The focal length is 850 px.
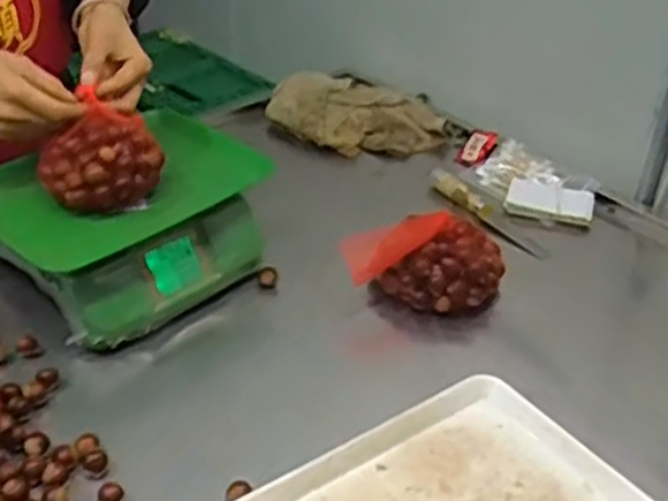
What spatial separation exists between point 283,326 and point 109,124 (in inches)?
11.36

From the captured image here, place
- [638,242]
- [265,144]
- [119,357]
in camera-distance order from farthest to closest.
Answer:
1. [265,144]
2. [638,242]
3. [119,357]

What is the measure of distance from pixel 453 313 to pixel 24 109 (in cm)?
48.8

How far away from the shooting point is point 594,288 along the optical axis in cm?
100.6

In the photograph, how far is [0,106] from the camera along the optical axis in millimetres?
839

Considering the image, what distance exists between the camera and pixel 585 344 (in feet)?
3.31

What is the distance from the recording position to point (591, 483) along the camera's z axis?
0.63 meters

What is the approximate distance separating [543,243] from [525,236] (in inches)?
0.94

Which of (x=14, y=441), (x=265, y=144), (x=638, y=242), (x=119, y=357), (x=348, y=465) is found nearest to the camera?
(x=348, y=465)

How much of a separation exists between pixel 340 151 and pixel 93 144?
0.43 m

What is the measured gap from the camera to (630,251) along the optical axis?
1.06 m

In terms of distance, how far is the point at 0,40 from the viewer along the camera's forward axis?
954 millimetres

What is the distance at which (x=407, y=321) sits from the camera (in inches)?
36.80

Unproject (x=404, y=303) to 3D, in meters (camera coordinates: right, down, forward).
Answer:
(0.077, 0.058, 0.934)

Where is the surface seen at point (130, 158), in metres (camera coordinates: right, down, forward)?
(-0.208, -0.094, 0.871)

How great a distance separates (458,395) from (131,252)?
0.38 metres

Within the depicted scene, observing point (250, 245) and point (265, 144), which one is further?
point (265, 144)

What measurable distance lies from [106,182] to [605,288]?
57.9 centimetres

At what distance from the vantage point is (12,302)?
954 millimetres

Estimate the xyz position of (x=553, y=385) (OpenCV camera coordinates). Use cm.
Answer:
(26.3, 16.2, 103.3)

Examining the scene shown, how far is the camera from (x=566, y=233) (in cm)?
106.2

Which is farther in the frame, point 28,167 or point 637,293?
point 637,293

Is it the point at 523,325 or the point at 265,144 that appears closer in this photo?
the point at 523,325
